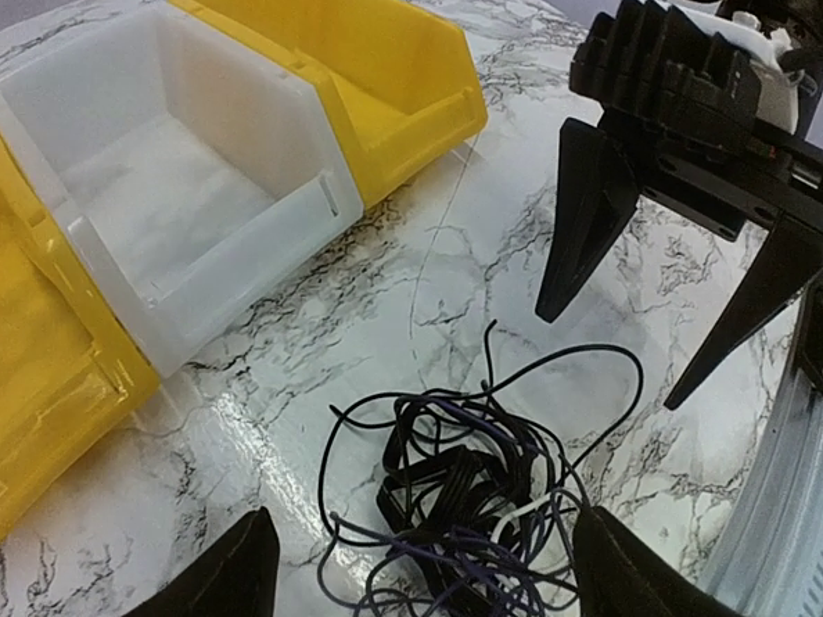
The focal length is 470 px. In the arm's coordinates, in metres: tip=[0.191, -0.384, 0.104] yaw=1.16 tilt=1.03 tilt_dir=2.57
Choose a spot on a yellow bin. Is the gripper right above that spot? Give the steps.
Yellow bin: pixel (390, 68)
Spot straight below the gripper: (369, 549)
Error right in the image ≈ -0.007 m (as if seen from straight overhead; perspective puts the point's pixel right of the landing spot)
Error up in the image ≈ 0.283 m
Image right, in the arm's axes = (cos(yaw), sin(yaw)) = (cos(1.16), sin(1.16)) = (0.399, 0.917)
Image up, in the arm's axes = (-sin(yaw), cos(yaw)) = (-0.917, 0.399)
Move = error right * image right + error up * image up = -0.007 * (0.399, 0.917) + 0.283 * (-0.917, 0.399) = (-0.262, 0.106) m
New position = tip + move = (0.191, -0.384) + (-0.262, 0.106) = (-0.071, -0.278) m
Length of the move = sqrt((-0.262)^2 + 0.106^2) = 0.283 m
Lined up (within 0.02 m)? 0.283 >= 0.02, so no
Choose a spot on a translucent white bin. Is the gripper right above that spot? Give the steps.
Translucent white bin: pixel (183, 160)
Spot straight below the gripper: (369, 549)
Error right in the image ≈ -0.124 m
Error up in the image ≈ 0.197 m
Image right, in the arm's axes = (cos(yaw), sin(yaw)) = (cos(1.16), sin(1.16)) = (0.399, 0.917)
Image up, in the arm's axes = (-sin(yaw), cos(yaw)) = (-0.917, 0.399)
Move = error right * image right + error up * image up = -0.124 * (0.399, 0.917) + 0.197 * (-0.917, 0.399) = (-0.230, -0.035) m
New position = tip + move = (0.191, -0.384) + (-0.230, -0.035) = (-0.039, -0.419) m
Length of the move = sqrt((-0.230)^2 + (-0.035)^2) = 0.233 m
Lined up (within 0.02 m)? 0.233 >= 0.02, so no
